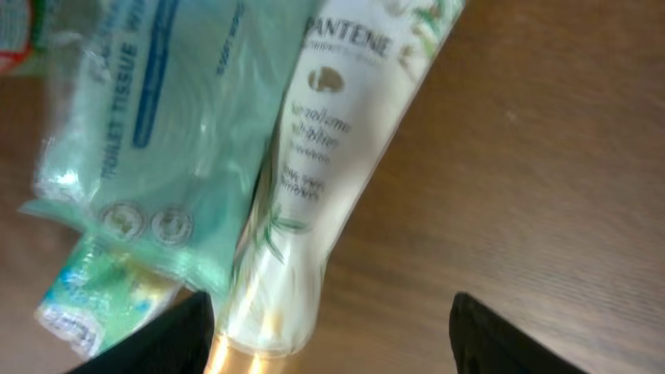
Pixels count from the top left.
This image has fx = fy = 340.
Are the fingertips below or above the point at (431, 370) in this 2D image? above
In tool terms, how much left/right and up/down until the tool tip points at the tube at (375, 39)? 14 mm to the right; 69 mm up
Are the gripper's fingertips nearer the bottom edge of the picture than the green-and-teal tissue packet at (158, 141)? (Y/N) Y
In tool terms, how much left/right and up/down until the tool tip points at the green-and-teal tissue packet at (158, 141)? 55 mm to the left; 39 mm up
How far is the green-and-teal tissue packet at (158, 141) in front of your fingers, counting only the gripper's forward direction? 32 mm
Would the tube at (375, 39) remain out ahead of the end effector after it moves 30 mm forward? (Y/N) Y
